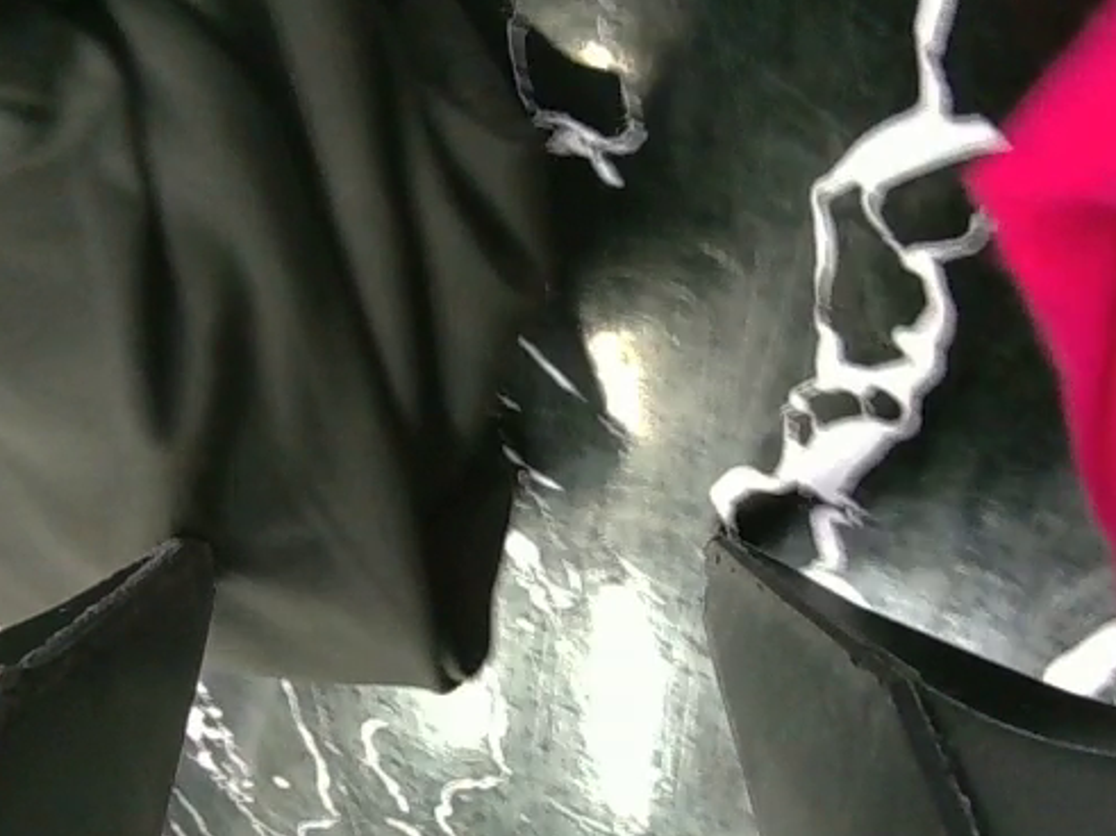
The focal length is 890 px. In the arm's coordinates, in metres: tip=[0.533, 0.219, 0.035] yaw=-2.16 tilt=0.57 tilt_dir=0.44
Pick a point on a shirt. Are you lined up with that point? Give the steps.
Shirt: at (112, 251)
Going straight down, the gripper lands at: (450, 557)
Offset right in the image ~ -0.044 m
Offset up in the image ~ 0.053 m
Image right, in the arm's axes = (cos(yaw), sin(yaw)) = (cos(-2.16), sin(-2.16)) = (-0.556, -0.831)
Image up, in the arm's axes = (-sin(yaw), cos(yaw)) = (0.831, -0.556)
Move = offset right * image right + offset up * image up = -0.044 * (-0.556, -0.831) + 0.053 * (0.831, -0.556) = (0.069, 0.007) m
Goal = tip + move = (0.533, 0.219) + (0.069, 0.007) = (0.602, 0.226) m
Distance to move = sqrt(0.069**2 + 0.007**2) = 0.069 m
Lined up (within 0.02 m)? 0.069 >= 0.02, so no
